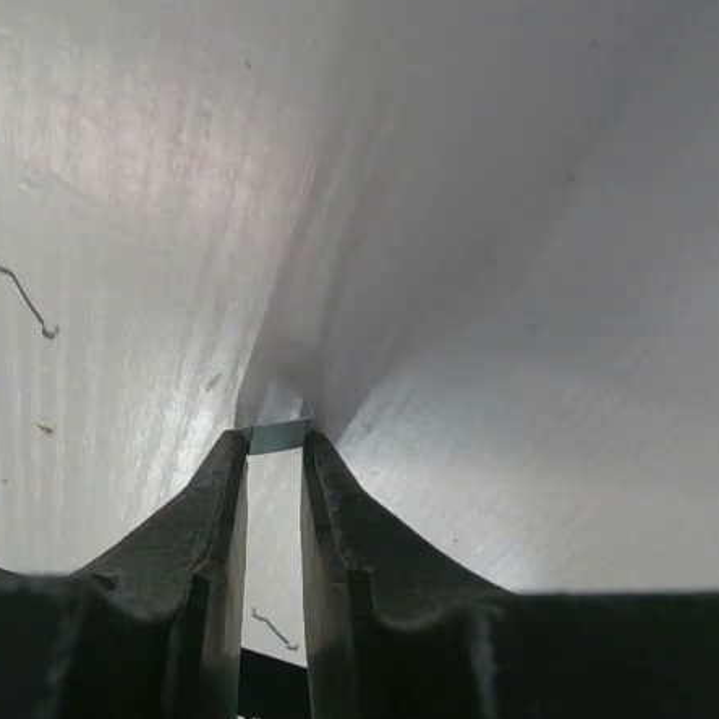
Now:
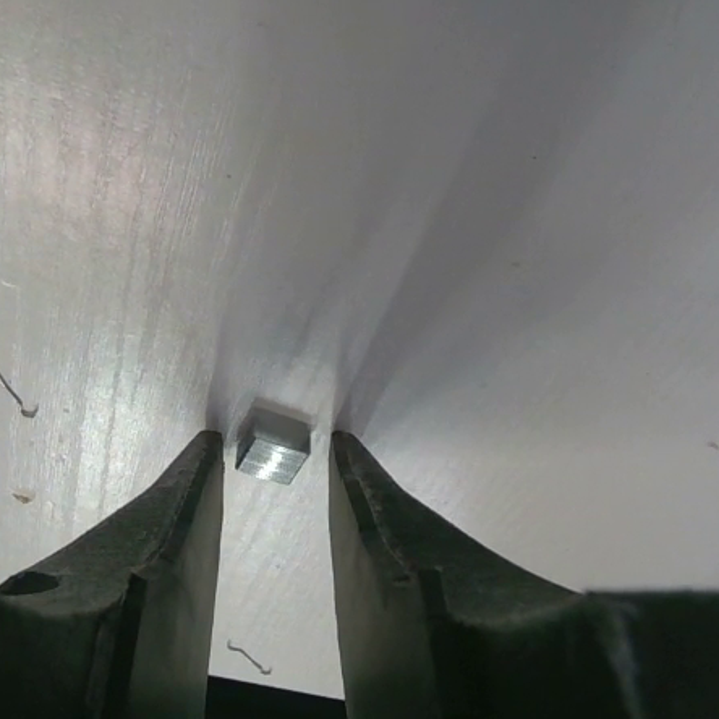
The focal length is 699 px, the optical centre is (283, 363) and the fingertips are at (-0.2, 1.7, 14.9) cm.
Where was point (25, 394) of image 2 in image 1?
[46, 313]
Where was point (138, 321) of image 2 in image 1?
[158, 238]
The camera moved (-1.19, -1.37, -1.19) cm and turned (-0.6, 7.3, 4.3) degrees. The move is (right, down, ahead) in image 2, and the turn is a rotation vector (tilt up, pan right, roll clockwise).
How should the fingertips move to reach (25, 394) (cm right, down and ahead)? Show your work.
Same point in image 1: (46, 313)
Lens distortion: small
Without the rotation = (46, 313) rotated by (0.6, -7.3, -4.3) degrees = (-62, 325)
Parallax in x = -62 - 25 = -87 px
Pixels from centre = -62 - 283 = -345 px
Depth = (focal length * move right - pixels from centre * move ahead) / parallax = (699 * (-1.19) - (-345) * (-1.19)) / (-87) = (-831.81 - 410.55) / (-87) = -1242.36 / (-87) = 14.3 cm
Right of the camera = (x - centre x) * depth / focal length = (25 - 283) * 14.3 / 699 = -5.3 cm
Down from the camera = (y - centre y) * depth / focal length = (394 - 363) * 14.3 / 699 = 0.6 cm
Offset = (right, down, depth) - fingertips = (-5.3, 0.6, 14.3) - (-0.2, 1.7, 14.9) = (-5.1, -1.1, -0.6) cm
Would the fingertips close on that exact spot? no
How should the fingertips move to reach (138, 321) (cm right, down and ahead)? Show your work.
Same point in image 1: (158, 238)
Lens distortion: small
Without the rotation = (158, 238) rotated by (0.6, -7.3, -4.3) degrees = (53, 240)
Parallax in x = 53 - 138 = -85 px
Pixels from centre = 53 - 283 = -230 px
Depth = (focal length * move right - pixels from centre * move ahead) / parallax = (699 * (-1.19) - (-230) * (-1.19)) / (-85) = (-831.81 - 273.7) / (-85) = -1105.51 / (-85) = 13.0 cm
Right of the camera = (x - centre x) * depth / focal length = (138 - 283) * 13.0 / 699 = -2.7 cm
Down from the camera = (y - centre y) * depth / focal length = (321 - 363) * 13.0 / 699 = -0.8 cm
Offset = (right, down, depth) - fingertips = (-2.7, -0.8, 13.0) - (-0.2, 1.7, 14.9) = (-2.5, -2.5, -1.9) cm
Would the fingertips close on that exact spot? no
